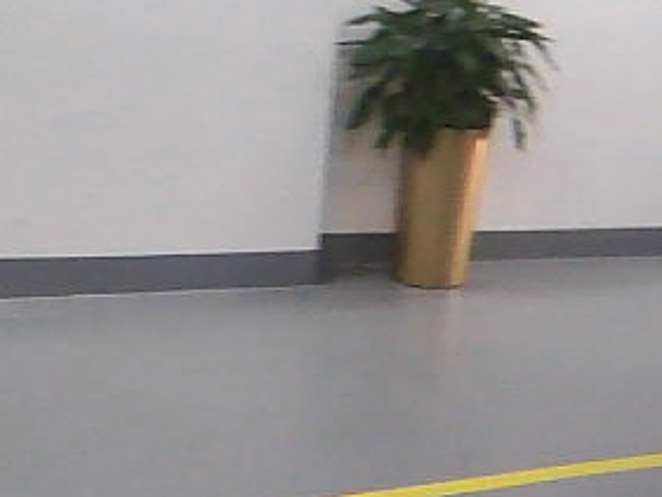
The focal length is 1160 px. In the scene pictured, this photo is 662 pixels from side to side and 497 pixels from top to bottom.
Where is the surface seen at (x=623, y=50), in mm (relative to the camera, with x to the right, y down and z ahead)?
(1029, -696, 4011)

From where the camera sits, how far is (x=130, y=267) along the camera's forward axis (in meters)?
3.321

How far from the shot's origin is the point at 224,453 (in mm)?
2370

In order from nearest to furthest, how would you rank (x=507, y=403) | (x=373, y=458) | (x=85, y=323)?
(x=373, y=458) < (x=507, y=403) < (x=85, y=323)

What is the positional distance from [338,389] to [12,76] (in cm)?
120.4

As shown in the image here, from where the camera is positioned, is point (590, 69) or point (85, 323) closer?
point (85, 323)

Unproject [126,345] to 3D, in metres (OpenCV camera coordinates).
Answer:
(-0.513, 0.246, 2.958)

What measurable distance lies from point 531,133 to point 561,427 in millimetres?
1560

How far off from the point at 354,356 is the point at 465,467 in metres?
0.655

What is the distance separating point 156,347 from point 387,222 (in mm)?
1013

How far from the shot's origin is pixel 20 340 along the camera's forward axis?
2962 millimetres

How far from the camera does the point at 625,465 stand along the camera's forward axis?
2.379 meters

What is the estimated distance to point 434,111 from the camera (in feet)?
11.827

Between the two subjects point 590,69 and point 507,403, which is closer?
point 507,403

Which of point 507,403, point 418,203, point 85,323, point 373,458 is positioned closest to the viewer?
point 373,458

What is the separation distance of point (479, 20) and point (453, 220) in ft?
2.064

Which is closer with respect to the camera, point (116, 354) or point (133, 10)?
point (116, 354)

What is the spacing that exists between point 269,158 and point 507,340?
0.878 metres

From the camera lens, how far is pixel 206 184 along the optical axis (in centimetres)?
335.3

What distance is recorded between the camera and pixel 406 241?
12.212 feet

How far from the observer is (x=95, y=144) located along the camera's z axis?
126.66 inches

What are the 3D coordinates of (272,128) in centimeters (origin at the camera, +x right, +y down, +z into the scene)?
(-16.4, -34.9, 339.2)

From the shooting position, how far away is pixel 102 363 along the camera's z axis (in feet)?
9.253
